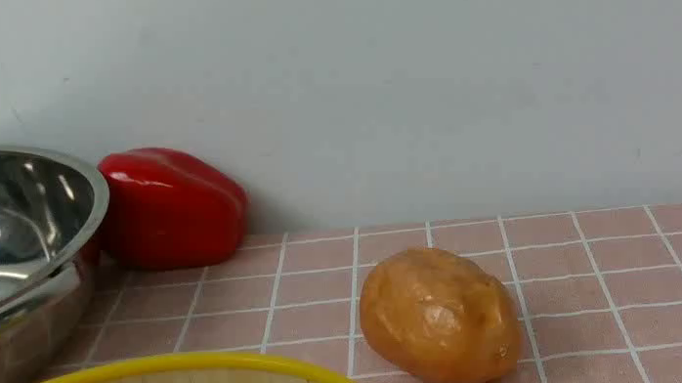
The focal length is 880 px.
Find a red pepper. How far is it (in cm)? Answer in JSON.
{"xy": [175, 225], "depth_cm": 55.0}
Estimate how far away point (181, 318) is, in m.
0.519
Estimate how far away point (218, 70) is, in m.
0.559
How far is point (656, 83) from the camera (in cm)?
56.3
